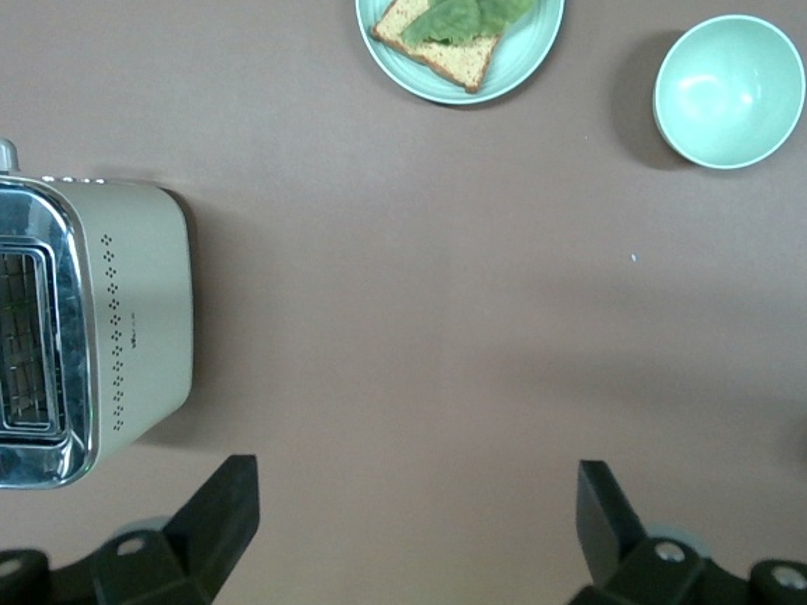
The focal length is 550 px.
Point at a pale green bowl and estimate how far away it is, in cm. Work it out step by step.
Pixel: (730, 91)
Edges: (664, 59), (797, 125)
Apparent size = √((797 − 664)² + (125 − 59)²) = 148 px
Real size ≈ 13.7 cm
Depth = focal length × real size / apparent size = 550 × 13.7 / 148 = 50.9 cm
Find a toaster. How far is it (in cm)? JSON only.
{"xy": [98, 327], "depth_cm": 42.6}
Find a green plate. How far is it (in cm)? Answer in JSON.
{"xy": [541, 30], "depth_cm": 52.4}
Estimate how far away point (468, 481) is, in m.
0.613
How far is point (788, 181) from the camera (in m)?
0.551
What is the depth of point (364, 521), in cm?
62.5
